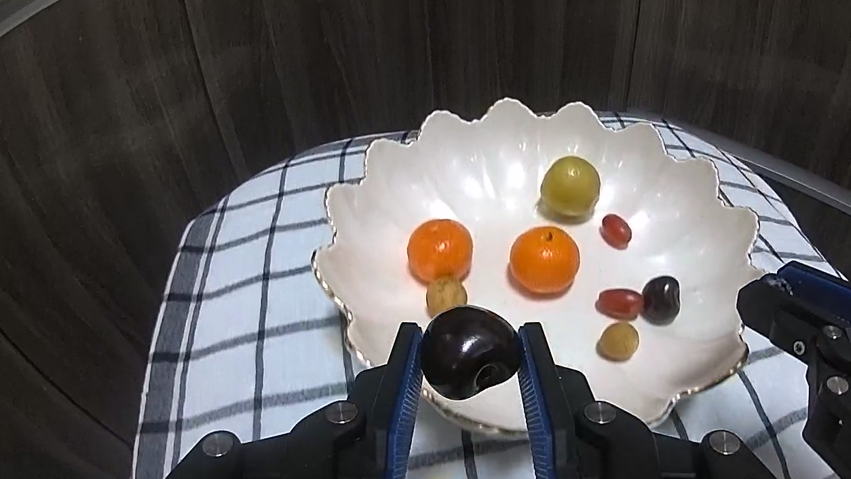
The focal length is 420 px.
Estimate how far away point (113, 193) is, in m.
0.351
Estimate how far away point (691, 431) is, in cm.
19.7
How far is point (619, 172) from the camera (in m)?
0.333
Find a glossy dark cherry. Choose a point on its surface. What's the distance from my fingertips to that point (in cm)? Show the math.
Where the fingertips would meet: pixel (467, 337), depth ≈ 13.1 cm
Glossy dark cherry: pixel (471, 363), depth ≈ 10.7 cm
Ahead = object depth - fingertip depth = 10.7 - 13.1 = -2.4 cm
Right of the fingertips ≈ 0.1 cm
Down from the fingertips ≈ 0.1 cm
Distance = sqrt(ahead^2 + right^2 + down^2) = sqrt((-2.4)^2 + 0.1^2 + 0.1^2) = 2.4 cm
